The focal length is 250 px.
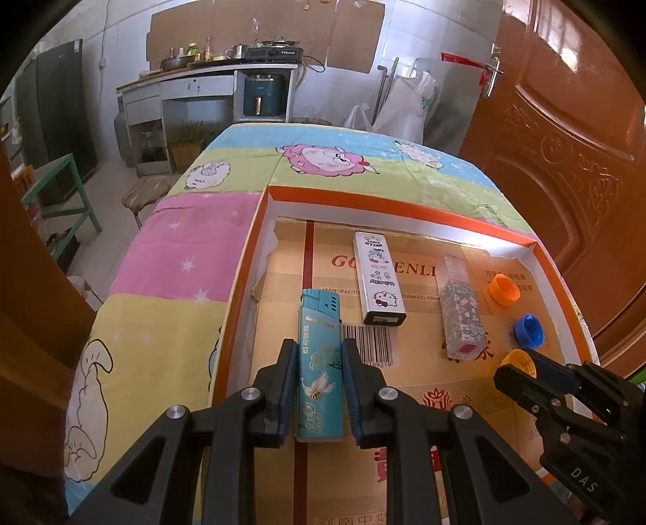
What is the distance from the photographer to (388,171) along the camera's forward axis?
305 mm

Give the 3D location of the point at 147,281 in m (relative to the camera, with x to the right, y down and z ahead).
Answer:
(-0.123, 0.000, 0.145)

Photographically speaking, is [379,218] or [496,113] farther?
[496,113]

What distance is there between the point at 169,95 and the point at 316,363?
67.64 inches

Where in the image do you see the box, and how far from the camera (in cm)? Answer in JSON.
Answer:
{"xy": [404, 208], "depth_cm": 19.4}

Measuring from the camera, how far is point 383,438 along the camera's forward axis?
66 mm

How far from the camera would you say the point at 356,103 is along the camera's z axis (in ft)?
4.869

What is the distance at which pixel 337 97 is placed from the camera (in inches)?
57.09

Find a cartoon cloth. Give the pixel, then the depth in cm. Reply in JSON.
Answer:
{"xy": [178, 259], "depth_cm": 16.2}

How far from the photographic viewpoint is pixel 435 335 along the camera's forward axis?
0.148 metres

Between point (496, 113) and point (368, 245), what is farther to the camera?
point (496, 113)

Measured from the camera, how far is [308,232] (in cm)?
19.6

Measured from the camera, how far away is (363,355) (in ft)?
0.440

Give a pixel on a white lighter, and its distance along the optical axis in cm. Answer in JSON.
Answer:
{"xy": [378, 279], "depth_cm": 15.5}

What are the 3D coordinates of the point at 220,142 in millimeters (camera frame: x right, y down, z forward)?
(-156, -218, 320)

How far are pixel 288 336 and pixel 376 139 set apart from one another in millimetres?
407

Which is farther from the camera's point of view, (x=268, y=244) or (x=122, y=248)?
(x=122, y=248)

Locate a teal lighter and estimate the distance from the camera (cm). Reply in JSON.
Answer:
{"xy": [319, 364], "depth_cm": 11.6}

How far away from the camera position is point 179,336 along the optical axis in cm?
12.7

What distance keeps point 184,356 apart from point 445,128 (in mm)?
1604

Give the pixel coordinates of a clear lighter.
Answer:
(460,311)

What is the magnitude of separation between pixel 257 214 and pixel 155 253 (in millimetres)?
91
